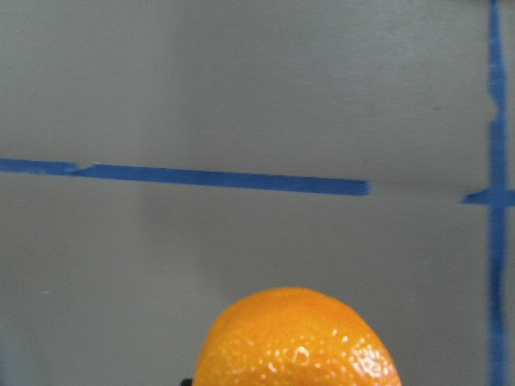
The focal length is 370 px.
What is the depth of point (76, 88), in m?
0.266
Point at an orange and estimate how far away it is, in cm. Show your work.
Location: (282, 337)
Endpoints: (208, 336), (376, 336)
Size in pixels = 376 - 208 = 168 px
Actual size ~ 6.5 cm
Depth = focal length * actual size / size in pixels = 370 * 6.5 / 168 = 14.3 cm
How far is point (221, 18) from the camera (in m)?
0.254
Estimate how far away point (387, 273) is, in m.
0.223
